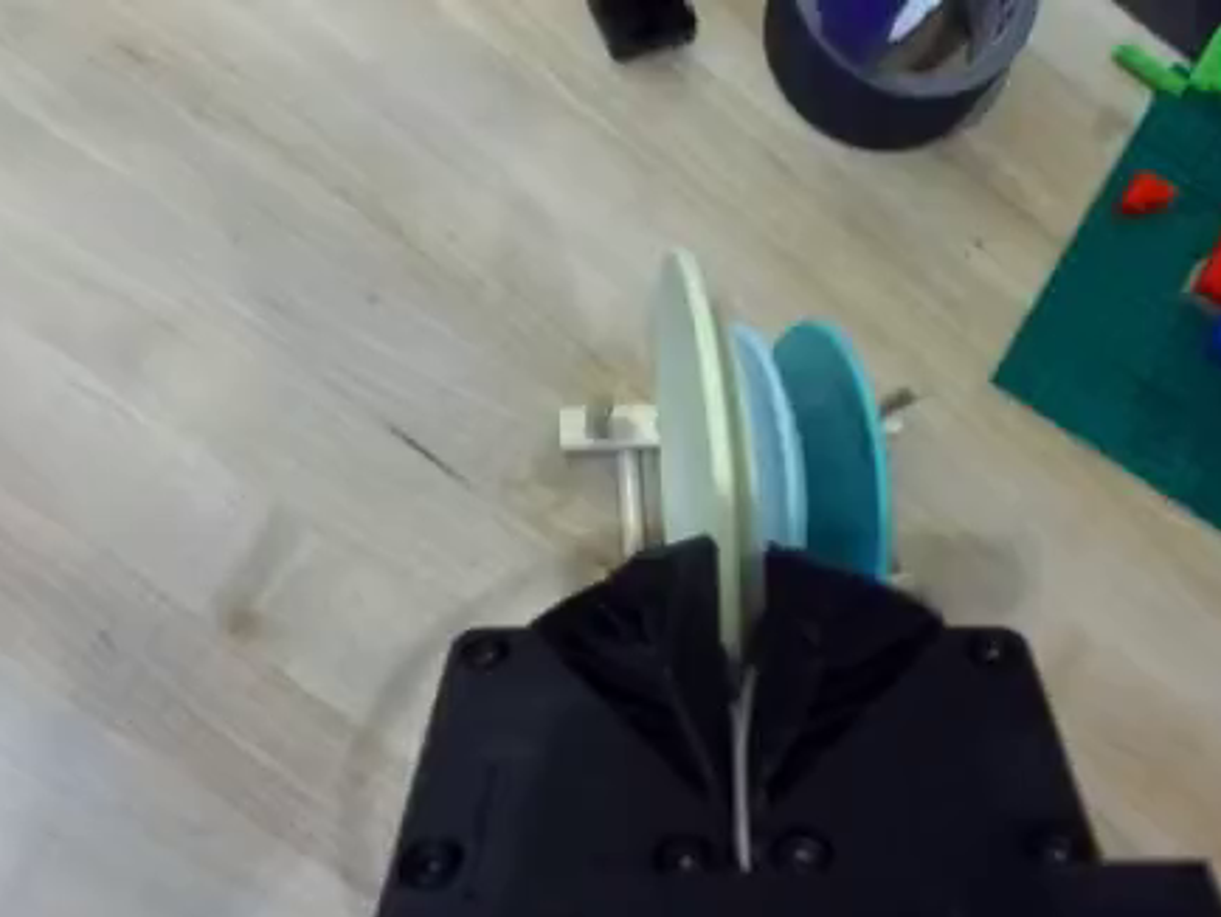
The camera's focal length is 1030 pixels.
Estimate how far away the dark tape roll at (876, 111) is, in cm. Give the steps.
Physical size ≈ 8.5 cm
Edge pixels: (775, 74), (1005, 74)
Size in pixels = 1005 - 775 = 230 px
Distance from the camera = focal length · physical size / size in pixels = 1030 · 8.5 / 230 = 38.1 cm
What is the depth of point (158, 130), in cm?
36.6
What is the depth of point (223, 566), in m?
0.36
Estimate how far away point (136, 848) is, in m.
0.34
